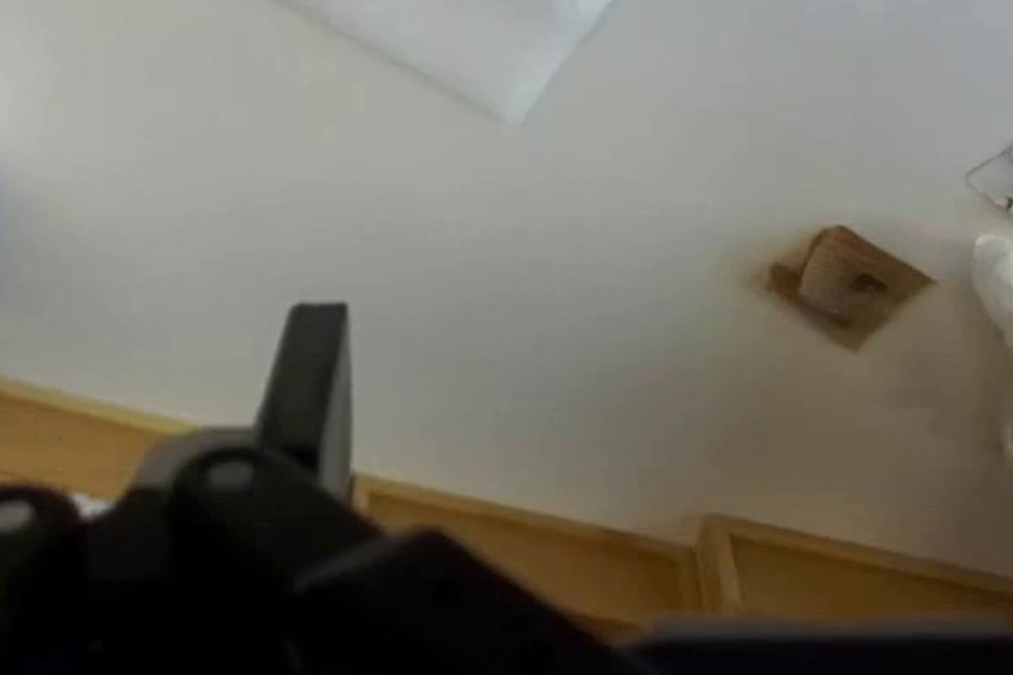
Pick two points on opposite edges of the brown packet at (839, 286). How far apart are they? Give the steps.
Real size ≈ 4.0 cm
Edges: (813, 322), (872, 244)
Apparent size = sqrt((872 - 813)^2 + (322 - 244)^2) = 98 px
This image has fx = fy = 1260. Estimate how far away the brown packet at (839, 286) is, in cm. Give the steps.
Distance = focal length * real size / apparent size = 1260 * 4.0 / 98 = 51.4 cm
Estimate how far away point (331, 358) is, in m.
0.141
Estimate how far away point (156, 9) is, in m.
0.450
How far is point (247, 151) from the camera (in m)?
0.478
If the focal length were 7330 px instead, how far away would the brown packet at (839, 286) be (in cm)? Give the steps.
Distance = focal length * real size / apparent size = 7330 * 4.0 / 98 = 299.2 cm
